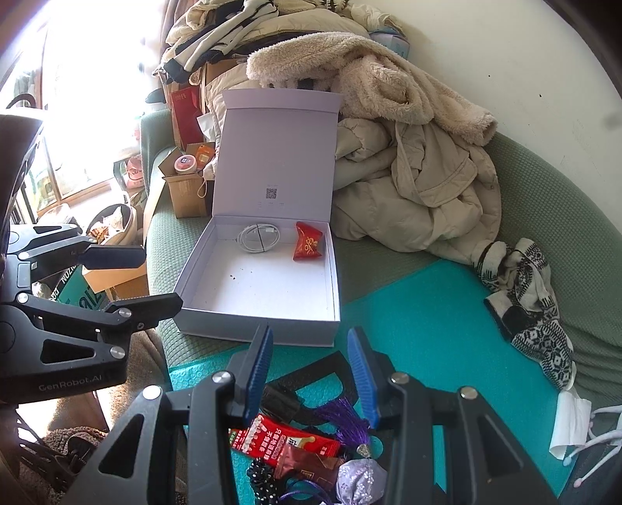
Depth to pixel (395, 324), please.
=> 0.361 metres
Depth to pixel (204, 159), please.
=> 0.547 metres
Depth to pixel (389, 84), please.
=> 0.332 metres
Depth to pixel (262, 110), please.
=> 0.398 metres
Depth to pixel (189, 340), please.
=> 0.303 metres
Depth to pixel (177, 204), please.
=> 0.487 metres
